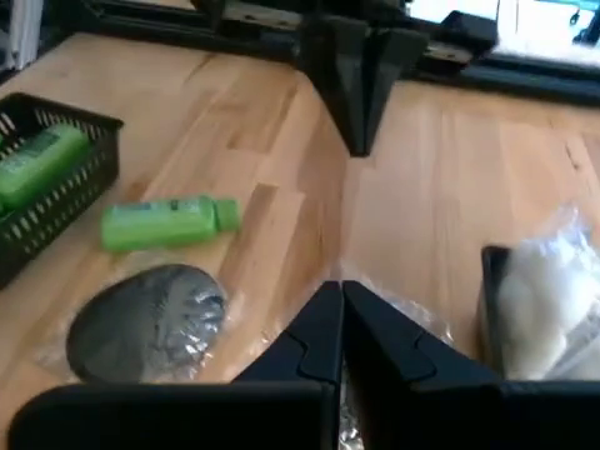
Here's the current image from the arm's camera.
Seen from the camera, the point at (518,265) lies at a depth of 22.2 cm.
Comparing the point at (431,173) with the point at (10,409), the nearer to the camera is the point at (10,409).
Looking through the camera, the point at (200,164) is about 37.2 cm away.
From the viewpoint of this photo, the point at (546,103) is 46.9 cm away.
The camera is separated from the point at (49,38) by 50.6 cm.
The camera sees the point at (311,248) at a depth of 31.2 cm.
